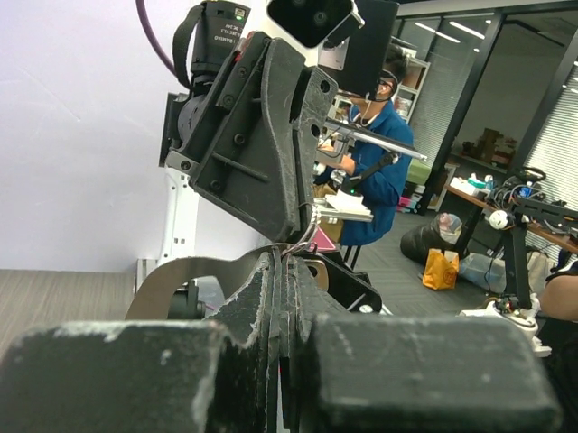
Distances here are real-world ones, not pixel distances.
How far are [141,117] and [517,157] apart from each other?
4.33 m

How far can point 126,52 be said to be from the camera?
2.091 feet

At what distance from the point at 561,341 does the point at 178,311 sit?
866 mm

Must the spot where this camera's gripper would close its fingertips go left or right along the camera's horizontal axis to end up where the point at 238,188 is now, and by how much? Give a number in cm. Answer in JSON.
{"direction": "left", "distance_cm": 2.4}

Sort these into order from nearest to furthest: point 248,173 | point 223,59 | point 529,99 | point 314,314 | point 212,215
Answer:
1. point 314,314
2. point 248,173
3. point 223,59
4. point 212,215
5. point 529,99

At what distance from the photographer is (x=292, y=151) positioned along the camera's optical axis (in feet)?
0.59

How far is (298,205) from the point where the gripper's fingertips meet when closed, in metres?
0.03

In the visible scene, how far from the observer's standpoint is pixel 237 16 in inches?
10.47

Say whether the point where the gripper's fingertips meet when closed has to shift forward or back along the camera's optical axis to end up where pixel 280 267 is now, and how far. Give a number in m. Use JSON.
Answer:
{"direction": "back", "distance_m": 0.023}

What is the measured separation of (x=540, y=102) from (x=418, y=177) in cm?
147.4

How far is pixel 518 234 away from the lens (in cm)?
91.2

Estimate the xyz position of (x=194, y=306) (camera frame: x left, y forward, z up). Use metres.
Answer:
(0.140, 0.519, -0.129)

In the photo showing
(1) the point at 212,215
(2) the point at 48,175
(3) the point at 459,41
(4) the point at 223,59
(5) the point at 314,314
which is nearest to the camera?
(5) the point at 314,314

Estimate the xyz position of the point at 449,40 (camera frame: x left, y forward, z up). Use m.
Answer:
(-2.009, 4.420, 2.250)

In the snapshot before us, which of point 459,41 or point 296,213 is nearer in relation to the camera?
point 296,213

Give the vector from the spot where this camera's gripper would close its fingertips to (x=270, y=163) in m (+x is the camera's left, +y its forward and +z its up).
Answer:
(0.006, 0.025, 0.045)

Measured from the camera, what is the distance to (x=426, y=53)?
4.69m

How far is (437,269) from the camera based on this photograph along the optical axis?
117.49 inches

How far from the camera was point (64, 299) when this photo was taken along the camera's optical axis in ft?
2.13

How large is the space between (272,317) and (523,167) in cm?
459.0

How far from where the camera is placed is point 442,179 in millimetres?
4392

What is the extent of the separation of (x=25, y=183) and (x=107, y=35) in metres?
0.32

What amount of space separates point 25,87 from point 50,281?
1.181 feet

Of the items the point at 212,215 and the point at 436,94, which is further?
the point at 436,94

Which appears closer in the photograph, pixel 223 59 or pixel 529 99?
pixel 223 59

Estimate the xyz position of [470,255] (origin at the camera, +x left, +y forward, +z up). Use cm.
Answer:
(-166.0, 324.5, -34.3)

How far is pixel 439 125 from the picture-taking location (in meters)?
4.43
